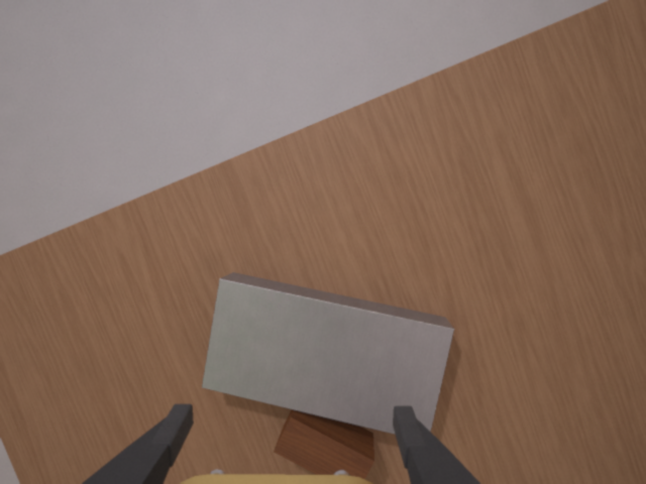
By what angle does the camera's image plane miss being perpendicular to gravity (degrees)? 8
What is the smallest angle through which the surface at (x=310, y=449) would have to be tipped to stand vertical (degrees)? 90
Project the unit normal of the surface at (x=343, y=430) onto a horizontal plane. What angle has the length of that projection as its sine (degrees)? 90
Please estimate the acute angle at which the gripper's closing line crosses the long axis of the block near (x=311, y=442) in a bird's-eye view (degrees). 25
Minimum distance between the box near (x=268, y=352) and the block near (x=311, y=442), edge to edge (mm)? 5
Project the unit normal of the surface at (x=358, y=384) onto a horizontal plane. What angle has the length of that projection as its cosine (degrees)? 90
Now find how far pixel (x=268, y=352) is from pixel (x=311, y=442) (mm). 105
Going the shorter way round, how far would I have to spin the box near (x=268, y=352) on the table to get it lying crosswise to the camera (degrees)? 11
